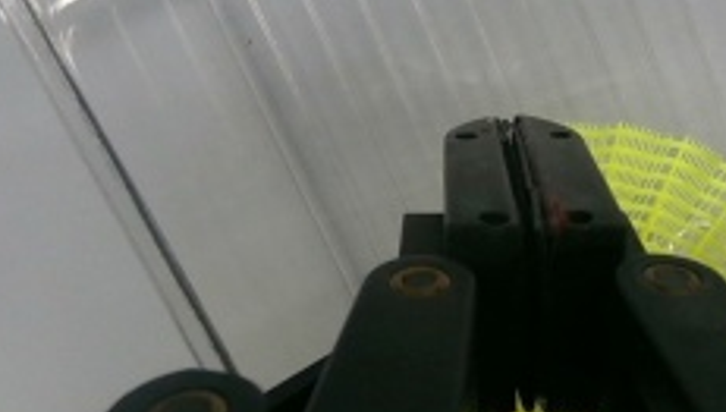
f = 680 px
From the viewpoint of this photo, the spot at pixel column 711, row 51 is 138 millimeters away.
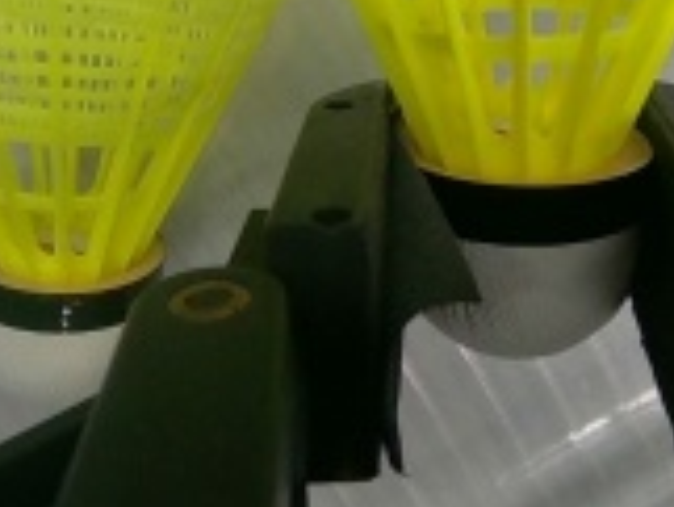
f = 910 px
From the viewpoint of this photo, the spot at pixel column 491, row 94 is 74 millimeters away.
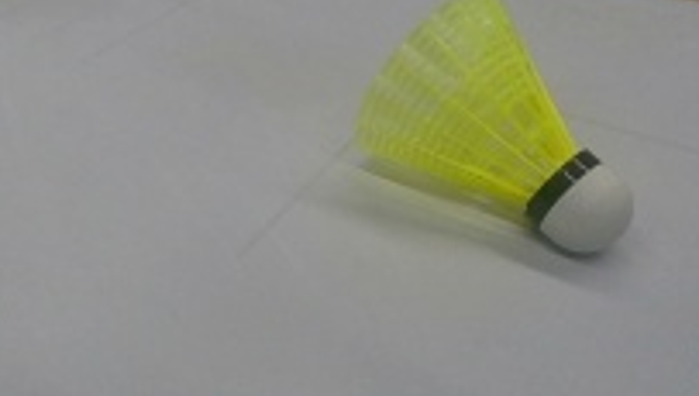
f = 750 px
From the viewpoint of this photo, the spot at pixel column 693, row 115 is 305 millimeters away.
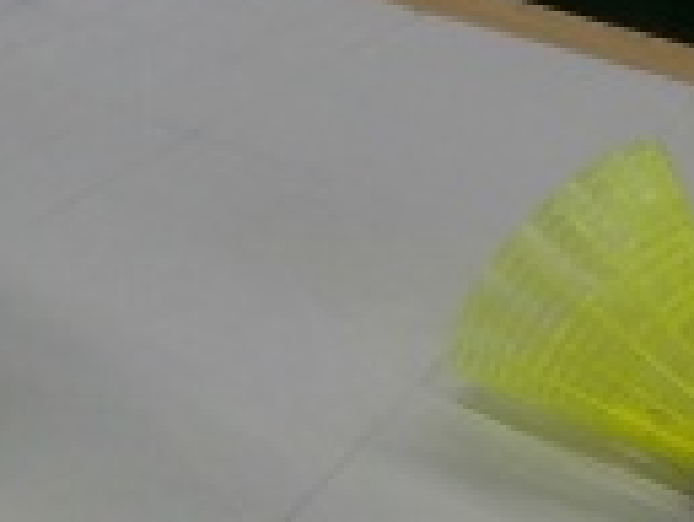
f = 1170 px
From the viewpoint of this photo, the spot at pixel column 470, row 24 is 475 millimeters away.
